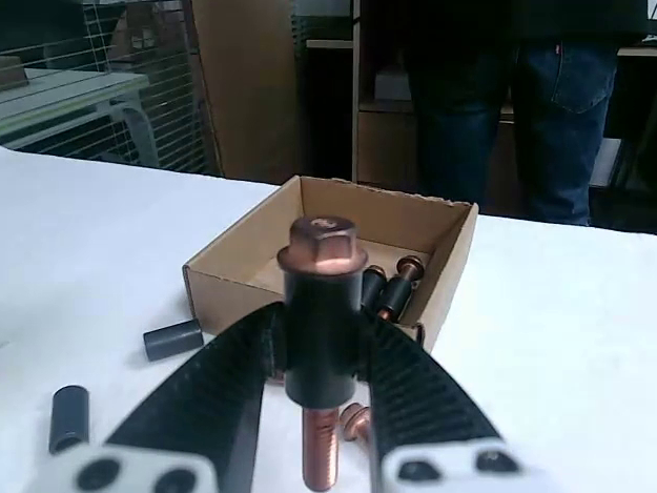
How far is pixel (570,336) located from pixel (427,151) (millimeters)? Best guess: 615 mm.
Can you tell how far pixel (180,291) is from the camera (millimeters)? Approximately 362 mm.
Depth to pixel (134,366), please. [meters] Roughly 0.297 m.
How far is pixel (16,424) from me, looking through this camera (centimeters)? Pixel (16,424) sits about 26.1 cm away.
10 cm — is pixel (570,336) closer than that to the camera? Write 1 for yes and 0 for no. 0
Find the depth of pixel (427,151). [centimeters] It's 87.4 cm away.
